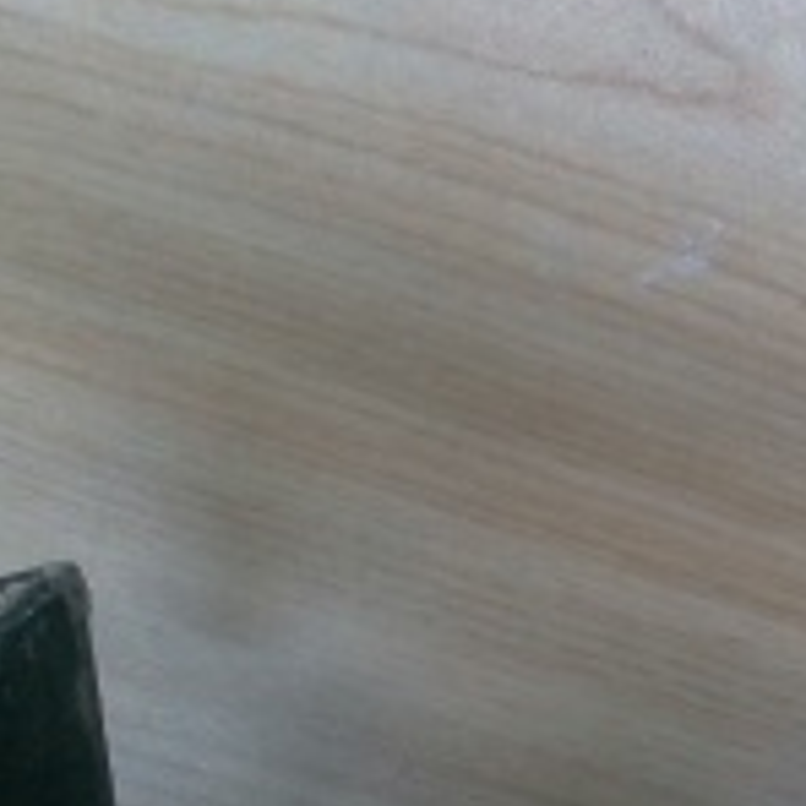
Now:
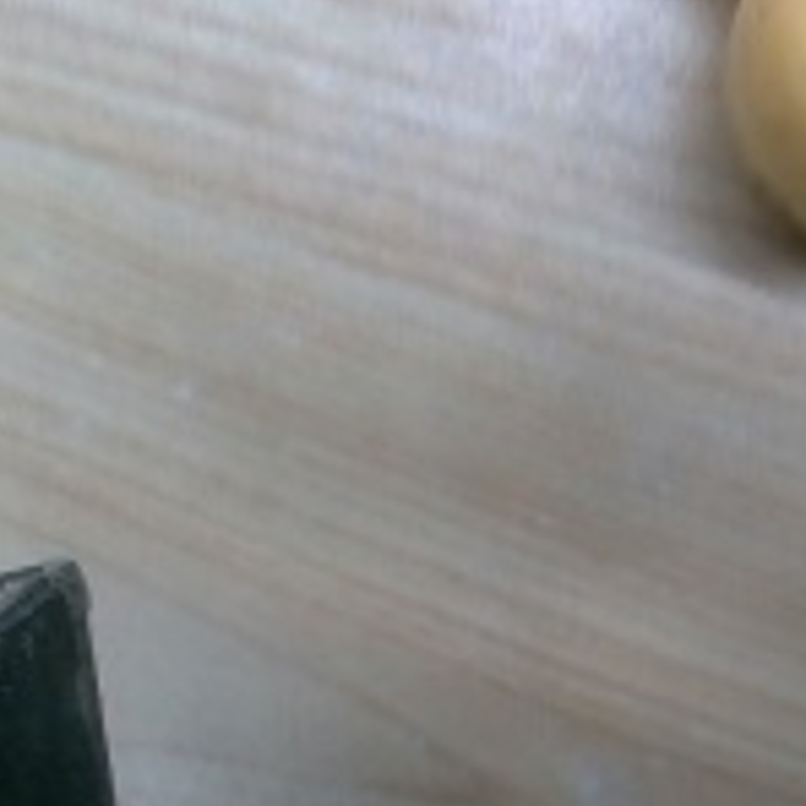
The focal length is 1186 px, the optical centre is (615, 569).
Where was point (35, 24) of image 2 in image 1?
out of view
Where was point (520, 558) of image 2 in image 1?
out of view
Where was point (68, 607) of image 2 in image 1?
on the gripper
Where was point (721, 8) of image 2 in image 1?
out of view
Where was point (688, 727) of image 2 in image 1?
out of view
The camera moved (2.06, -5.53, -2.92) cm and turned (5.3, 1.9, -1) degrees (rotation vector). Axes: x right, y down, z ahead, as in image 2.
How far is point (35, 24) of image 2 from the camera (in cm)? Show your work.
In image 1: out of view, so can't triangulate
Depth ≈ 11.2 cm
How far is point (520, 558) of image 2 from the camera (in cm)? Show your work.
In image 1: out of view, so can't triangulate
Depth ≈ 12.5 cm
